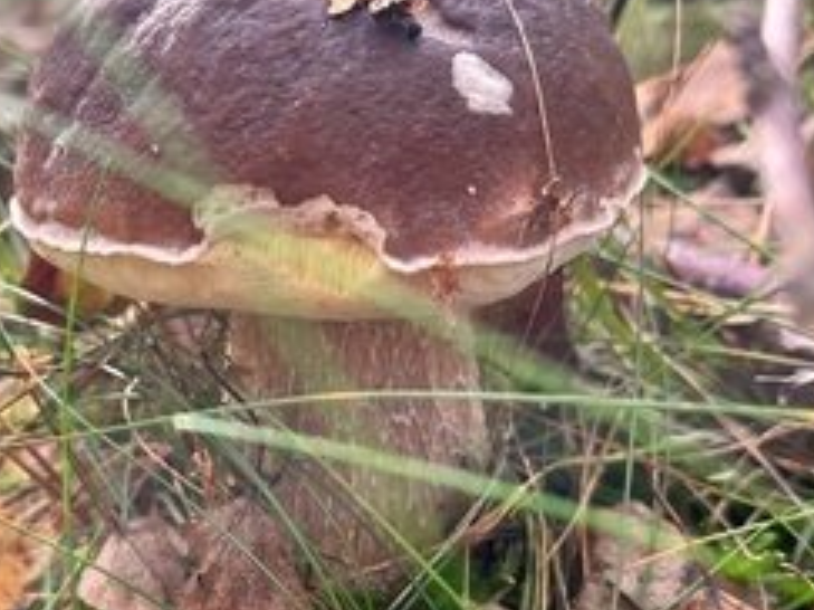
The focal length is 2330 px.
The span of the mushroom stem at pixel column 373, row 417 from edge to edge is 4.2 centimeters.
The scene depth at the mushroom stem at pixel column 373, row 417 is 38.5 centimeters.
The mushroom at pixel column 336, row 182 lies at roughly 33.8 centimeters from the camera.
